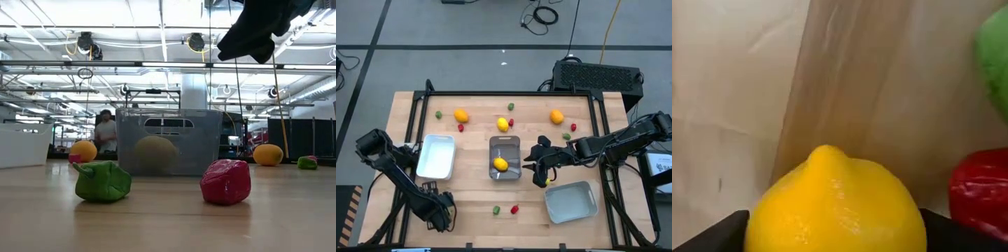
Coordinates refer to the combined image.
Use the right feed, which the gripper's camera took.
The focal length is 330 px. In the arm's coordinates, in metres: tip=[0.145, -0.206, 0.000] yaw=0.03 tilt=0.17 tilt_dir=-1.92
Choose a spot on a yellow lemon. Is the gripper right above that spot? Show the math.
Yellow lemon: at (835, 250)
Going straight down, the gripper lands at: (828, 227)
Error right in the image ≈ 0.001 m
Error up in the image ≈ 0.018 m, after correcting for the viewing angle (in raw pixels, the point is below the landing spot)
Image right, in the arm's axes = (cos(yaw), sin(yaw)) = (cos(0.03), sin(0.03)) = (1.000, 0.030)
Image up, in the arm's axes = (-sin(yaw), cos(yaw)) = (-0.030, 1.000)
Move = error right × image right + error up × image up = 0.001 × (1.000, 0.030) + 0.018 × (-0.030, 1.000) = (0.000, 0.018) m
Target = tip + move = (0.145, -0.206) + (0.000, 0.018) = (0.145, -0.188) m
Length of the move = √(0.000² + 0.018²) = 0.018 m
Lined up (within 0.02 m)? 0.018 < 0.02, so yes
